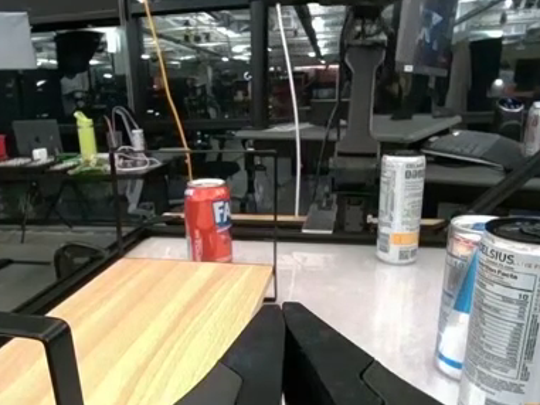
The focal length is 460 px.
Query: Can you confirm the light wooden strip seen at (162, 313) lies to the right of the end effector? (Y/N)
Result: N.
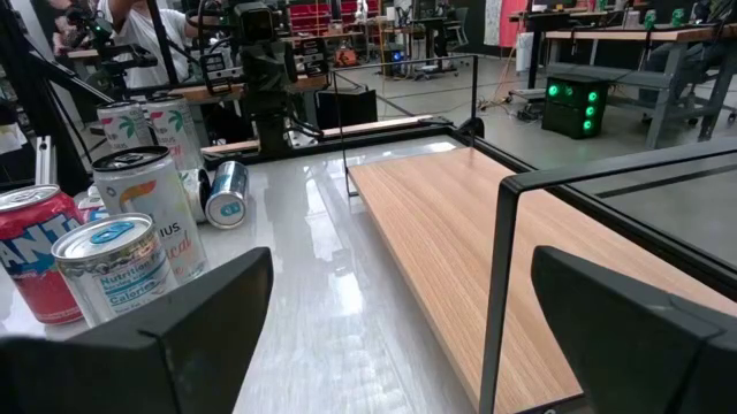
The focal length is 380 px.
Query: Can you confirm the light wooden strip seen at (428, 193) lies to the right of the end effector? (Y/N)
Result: Y.
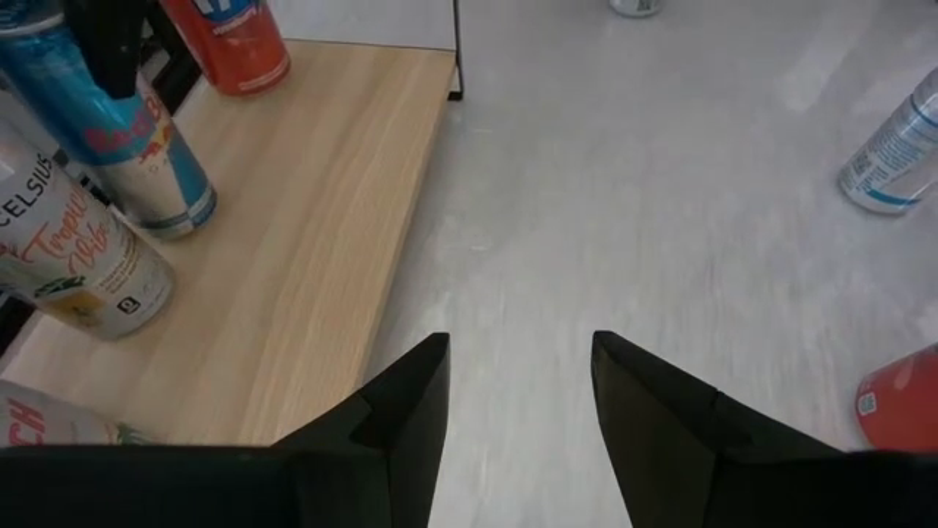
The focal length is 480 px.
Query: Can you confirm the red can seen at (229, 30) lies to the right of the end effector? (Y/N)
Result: N.
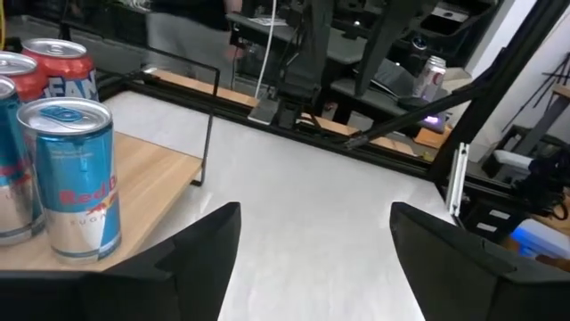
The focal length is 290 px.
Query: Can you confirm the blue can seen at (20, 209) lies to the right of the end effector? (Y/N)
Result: N.
